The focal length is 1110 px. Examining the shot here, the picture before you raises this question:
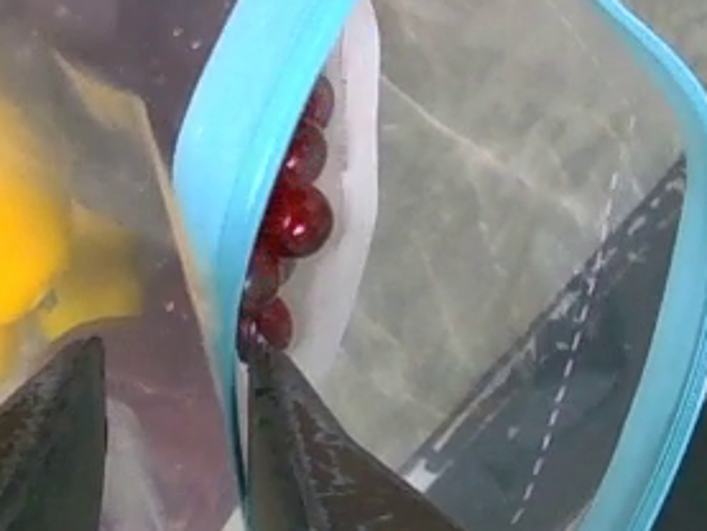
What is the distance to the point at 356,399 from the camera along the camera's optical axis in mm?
399

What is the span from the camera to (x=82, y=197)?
0.267 meters

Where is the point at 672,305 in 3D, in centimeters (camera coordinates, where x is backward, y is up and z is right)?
(-22.6, -0.8, 6.2)

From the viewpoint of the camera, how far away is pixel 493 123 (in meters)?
0.401

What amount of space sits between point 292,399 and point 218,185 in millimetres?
27

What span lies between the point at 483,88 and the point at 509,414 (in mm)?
120

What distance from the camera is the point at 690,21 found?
41.9cm

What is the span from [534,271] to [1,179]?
0.719 feet

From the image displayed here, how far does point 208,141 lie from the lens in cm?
12.9

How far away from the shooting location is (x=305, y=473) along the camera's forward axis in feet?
0.321

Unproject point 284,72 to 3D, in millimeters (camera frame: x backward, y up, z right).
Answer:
(-126, 22, -8)

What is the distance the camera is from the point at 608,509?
0.228 metres

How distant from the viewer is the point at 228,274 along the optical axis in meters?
0.130

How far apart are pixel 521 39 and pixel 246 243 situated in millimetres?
291

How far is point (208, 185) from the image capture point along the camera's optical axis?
0.129 metres

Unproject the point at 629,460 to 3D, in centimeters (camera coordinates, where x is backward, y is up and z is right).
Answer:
(-22.9, -3.9, 5.4)
